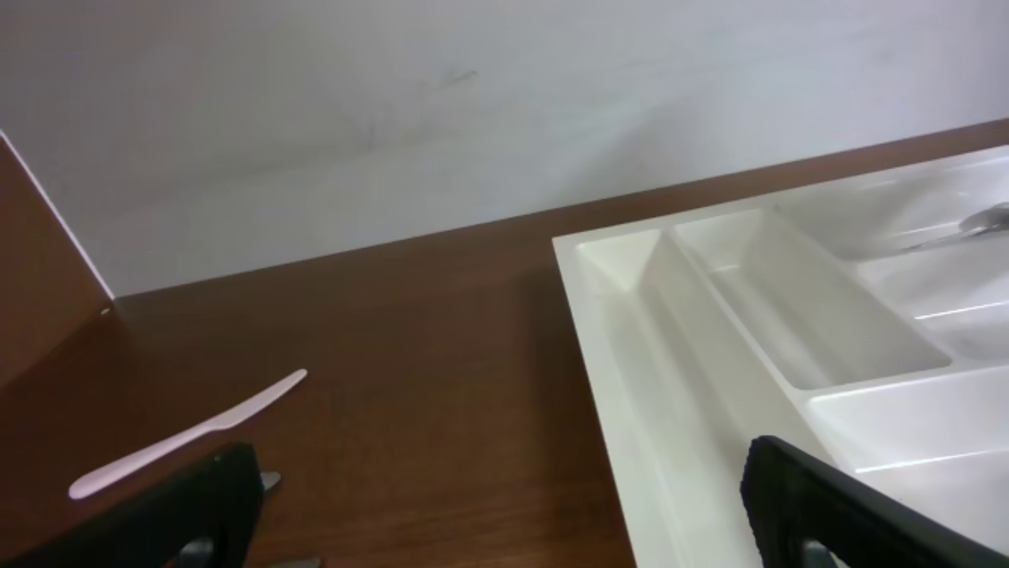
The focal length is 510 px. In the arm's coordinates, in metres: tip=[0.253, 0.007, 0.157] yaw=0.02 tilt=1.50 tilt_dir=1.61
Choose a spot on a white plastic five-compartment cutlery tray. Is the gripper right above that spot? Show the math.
White plastic five-compartment cutlery tray: at (768, 322)
Spot straight below the gripper: below the image
Error right in the image ~ 0.157 m
Error up in the image ~ 0.238 m
Image right, in the arm's axes = (cos(yaw), sin(yaw)) = (cos(0.02), sin(0.02)) = (1.000, 0.020)
Image up, in the arm's axes = (-sin(yaw), cos(yaw)) = (-0.020, 1.000)
Move = error right * image right + error up * image up = 0.157 * (1.000, 0.020) + 0.238 * (-0.020, 1.000) = (0.152, 0.241) m
Goal = tip + move = (0.253, 0.007) + (0.152, 0.241) = (0.405, 0.248) m
Distance to move = sqrt(0.152**2 + 0.241**2) = 0.285 m
Lined up (within 0.02 m)? 0.285 >= 0.02, so no
